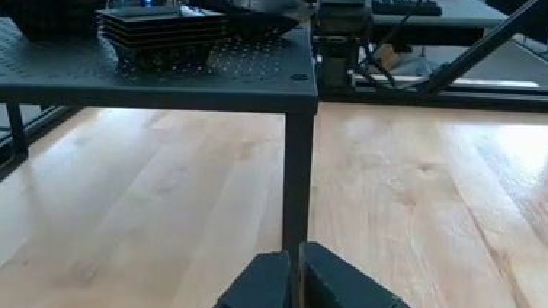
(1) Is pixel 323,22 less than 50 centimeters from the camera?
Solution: no
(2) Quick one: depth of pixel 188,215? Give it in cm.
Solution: about 44 centimeters
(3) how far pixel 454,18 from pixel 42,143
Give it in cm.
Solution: about 97 centimeters
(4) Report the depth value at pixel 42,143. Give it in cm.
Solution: about 58 centimeters
